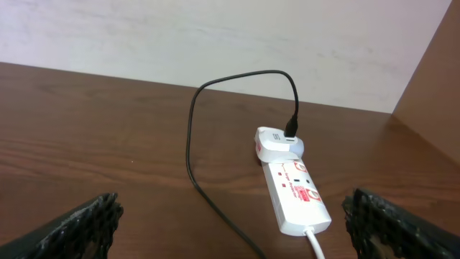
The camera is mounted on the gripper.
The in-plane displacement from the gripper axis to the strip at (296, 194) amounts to 9 centimeters right and 13 centimeters down.
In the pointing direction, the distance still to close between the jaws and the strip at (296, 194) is 16 centimeters.
